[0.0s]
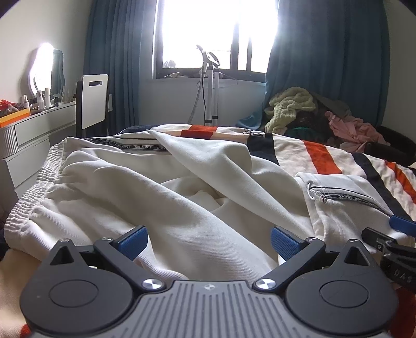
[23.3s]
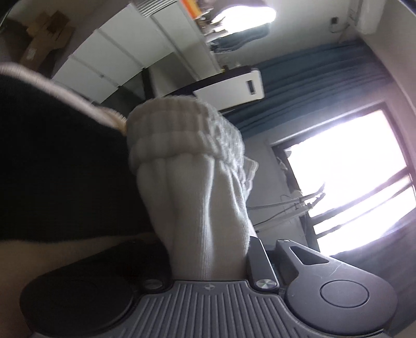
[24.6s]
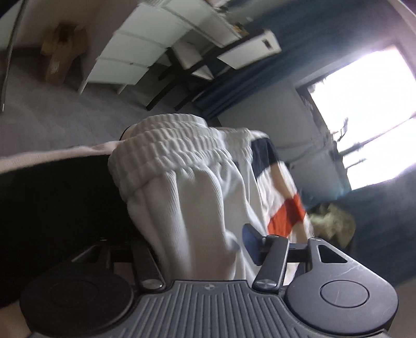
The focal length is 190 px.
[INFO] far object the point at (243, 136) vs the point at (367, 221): The point at (367, 221)
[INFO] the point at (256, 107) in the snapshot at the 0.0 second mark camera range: 1.62 meters
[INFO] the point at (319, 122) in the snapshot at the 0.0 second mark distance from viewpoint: 1.22 meters
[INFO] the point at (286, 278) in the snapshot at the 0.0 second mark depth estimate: 0.06 meters
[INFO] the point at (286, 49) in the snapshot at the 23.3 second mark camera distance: 1.50 meters
